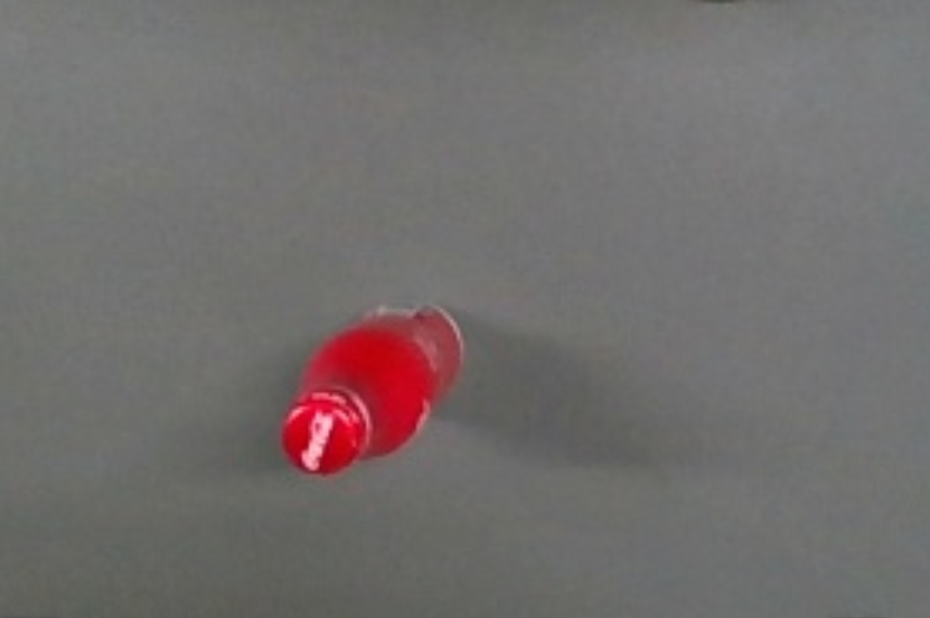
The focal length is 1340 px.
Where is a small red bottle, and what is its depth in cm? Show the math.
Pixel: (370, 394)
Opposite edges: (323, 344), (414, 434)
Apparent span = √((414 - 323)² + (434 - 344)²) = 128 px
True span ≈ 5.2 cm
Depth = focal length × true span / apparent span = 1340 × 5.2 / 128 = 54.4 cm
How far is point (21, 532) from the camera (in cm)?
67.2
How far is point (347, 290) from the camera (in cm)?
65.0
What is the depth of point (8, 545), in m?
0.673
